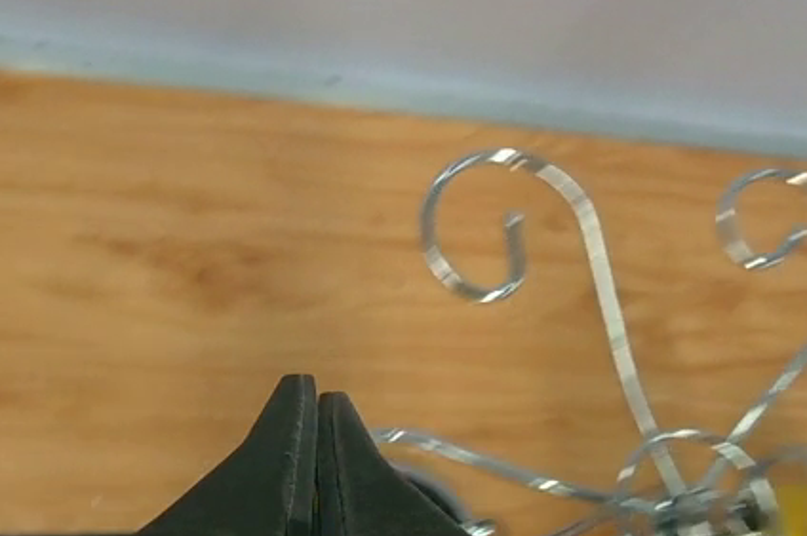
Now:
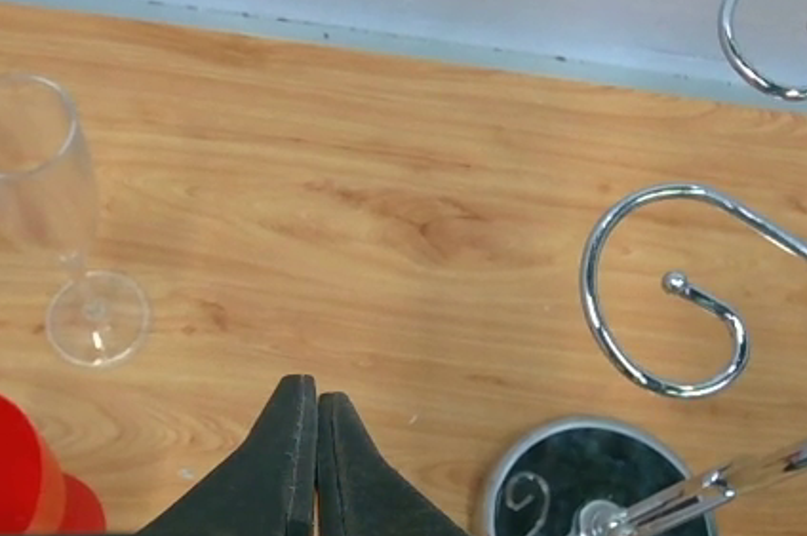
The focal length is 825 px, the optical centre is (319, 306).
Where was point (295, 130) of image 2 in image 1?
[60, 176]
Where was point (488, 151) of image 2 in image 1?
[263, 187]
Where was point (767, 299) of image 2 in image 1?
[528, 319]
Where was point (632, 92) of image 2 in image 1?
[403, 116]
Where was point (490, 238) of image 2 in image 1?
[268, 281]
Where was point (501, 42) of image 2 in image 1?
[273, 67]
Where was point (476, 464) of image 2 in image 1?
hidden
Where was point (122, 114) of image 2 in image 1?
out of view
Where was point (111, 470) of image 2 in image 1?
out of view
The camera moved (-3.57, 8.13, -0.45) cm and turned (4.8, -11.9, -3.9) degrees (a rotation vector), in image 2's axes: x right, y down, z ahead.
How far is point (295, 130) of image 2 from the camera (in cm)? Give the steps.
Same point in image 1: (60, 176)
Lens distortion: small
Corrected for the turn = (60, 176) rotated by (-4.8, 11.9, 3.9) degrees = (247, 239)
Parallax in y = 239 - 130 = 109 px
Pixels from centre = 239 - 306 = -67 px
Depth = (focal length × move down - pixels from centre × move ahead) / parallax = (825 × 8.13 - (-67) × (-0.45)) / 109 = (6707.25 - 30.15) / 109 = 6677.1 / 109 = 61.3 cm
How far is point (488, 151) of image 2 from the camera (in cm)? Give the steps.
Same point in image 1: (263, 187)
Lens distortion: small
Corrected for the turn = (263, 187) rotated by (-4.8, 11.9, 3.9) degrees = (441, 259)
Parallax in y = 259 - 151 = 108 px
Pixels from centre = 259 - 306 = -47 px
Depth = (focal length × move down - pixels from centre × move ahead) / parallax = (825 × 8.13 - (-47) × (-0.45)) / 108 = (6707.25 - 21.15) / 108 = 6686.1 / 108 = 61.9 cm
